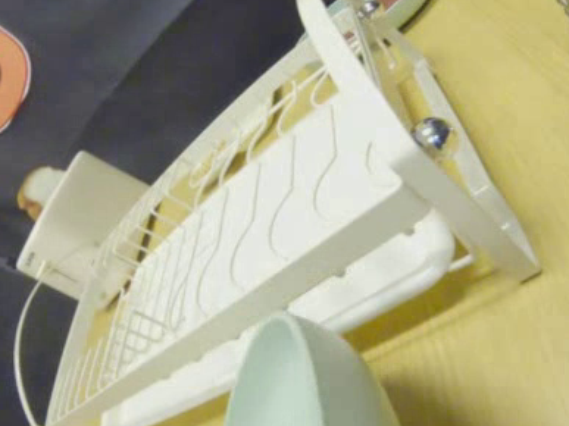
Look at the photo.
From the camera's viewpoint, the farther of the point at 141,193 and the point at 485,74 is the point at 141,193.
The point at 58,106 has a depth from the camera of 83.6 cm.
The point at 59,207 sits 59.8 cm from the camera.
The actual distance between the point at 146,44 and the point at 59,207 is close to 37.4 cm.
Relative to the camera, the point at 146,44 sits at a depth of 76.9 cm.
